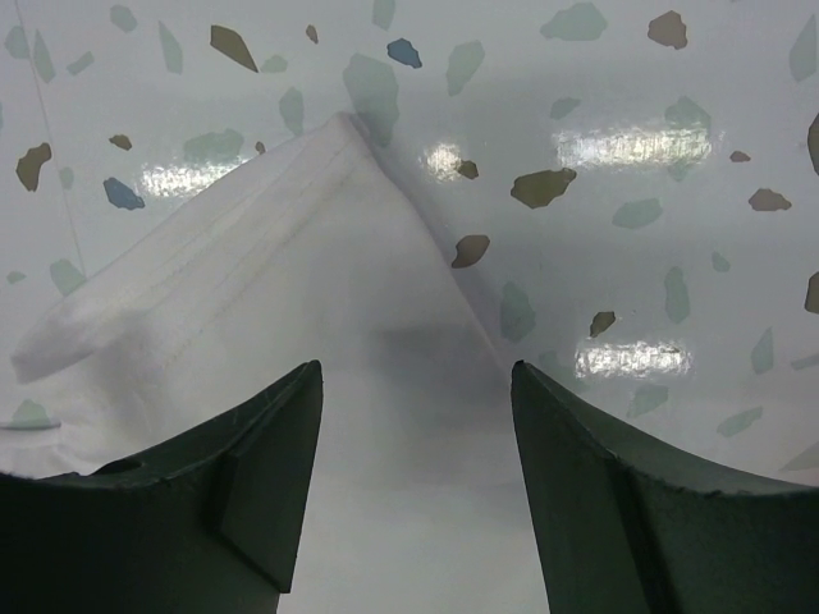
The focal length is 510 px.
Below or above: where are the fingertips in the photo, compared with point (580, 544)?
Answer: above
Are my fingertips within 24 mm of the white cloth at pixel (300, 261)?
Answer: no
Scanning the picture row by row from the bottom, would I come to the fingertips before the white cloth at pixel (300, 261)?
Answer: yes
